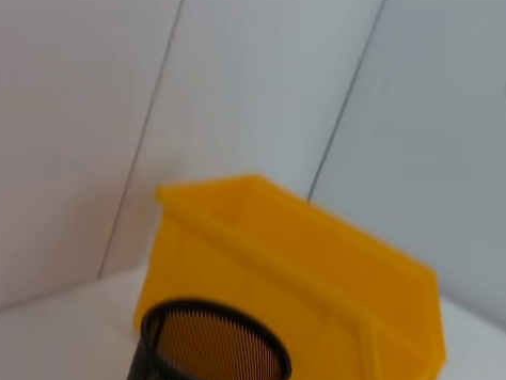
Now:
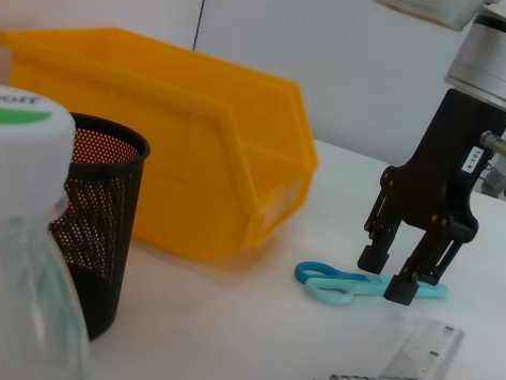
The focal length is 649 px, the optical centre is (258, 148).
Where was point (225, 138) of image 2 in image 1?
[361, 345]
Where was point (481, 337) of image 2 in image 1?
out of view
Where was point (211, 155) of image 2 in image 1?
[343, 357]
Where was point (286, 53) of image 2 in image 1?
[412, 198]
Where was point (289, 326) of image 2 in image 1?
out of view
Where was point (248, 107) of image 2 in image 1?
[378, 285]
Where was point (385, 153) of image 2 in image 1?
out of view
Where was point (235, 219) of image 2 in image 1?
out of view
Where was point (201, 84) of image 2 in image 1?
[333, 250]
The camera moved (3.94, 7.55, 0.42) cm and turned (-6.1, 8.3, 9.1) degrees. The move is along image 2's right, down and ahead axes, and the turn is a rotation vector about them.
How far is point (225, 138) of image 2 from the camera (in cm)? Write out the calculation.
In image 1: (361, 345)
Lens distortion: small
Without the rotation = (361, 345) rotated by (6.1, -8.3, -9.1) degrees = (288, 259)
Shift in y = 259 - 138 = 121 px
Pixels from centre = 259 - 148 = 111 px
Depth = (focal length * move down - pixels from centre * move ahead) / shift = (649 * 7.55 - 111 * 0.42) / 121 = (4899.95 - 46.62) / 121 = 4853.33 / 121 = 40.1 cm
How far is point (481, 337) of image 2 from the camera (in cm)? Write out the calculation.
In image 1: out of view, so can't triangulate
Estimated depth: about 44.6 cm
